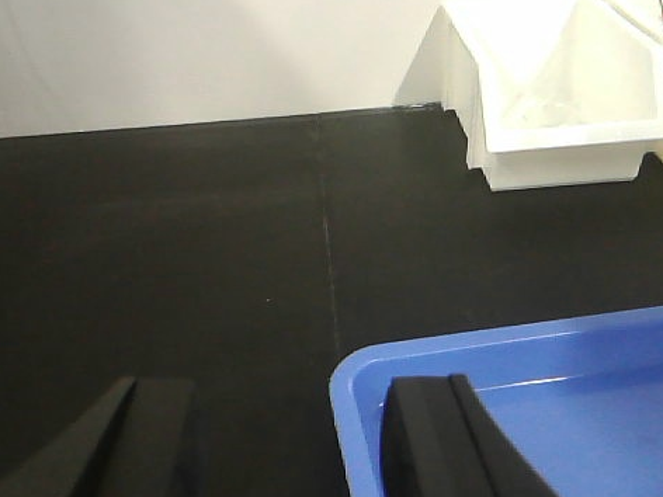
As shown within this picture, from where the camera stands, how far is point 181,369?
0.466 meters

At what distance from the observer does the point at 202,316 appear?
509 millimetres

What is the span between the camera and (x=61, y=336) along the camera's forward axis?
501 millimetres

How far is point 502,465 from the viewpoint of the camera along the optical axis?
0.086 m

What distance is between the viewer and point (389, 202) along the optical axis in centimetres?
62.7

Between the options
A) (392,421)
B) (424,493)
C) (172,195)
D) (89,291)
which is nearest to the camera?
(424,493)

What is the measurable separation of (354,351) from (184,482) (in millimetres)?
381

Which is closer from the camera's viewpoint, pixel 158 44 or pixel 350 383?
pixel 350 383

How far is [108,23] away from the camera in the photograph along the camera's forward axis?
721mm

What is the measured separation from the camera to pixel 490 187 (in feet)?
2.071

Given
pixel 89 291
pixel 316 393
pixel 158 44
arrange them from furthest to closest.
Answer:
1. pixel 158 44
2. pixel 89 291
3. pixel 316 393

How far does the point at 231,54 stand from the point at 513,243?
0.377 meters

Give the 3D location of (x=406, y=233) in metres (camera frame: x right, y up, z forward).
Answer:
(0.063, 0.012, 0.585)

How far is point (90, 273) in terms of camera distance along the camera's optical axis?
563mm

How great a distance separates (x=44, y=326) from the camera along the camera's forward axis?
511 millimetres

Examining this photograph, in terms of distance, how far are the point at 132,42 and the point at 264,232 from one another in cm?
29.2

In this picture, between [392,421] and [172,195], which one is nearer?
[392,421]

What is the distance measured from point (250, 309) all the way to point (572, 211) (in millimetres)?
286

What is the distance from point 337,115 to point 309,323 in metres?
0.356

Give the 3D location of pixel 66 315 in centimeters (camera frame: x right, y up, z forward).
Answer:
(-20.1, -5.1, 51.9)

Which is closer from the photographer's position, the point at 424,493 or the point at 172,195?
the point at 424,493

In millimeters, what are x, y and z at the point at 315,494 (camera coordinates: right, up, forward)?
(-9, -135, 382)

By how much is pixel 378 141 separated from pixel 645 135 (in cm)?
25.2
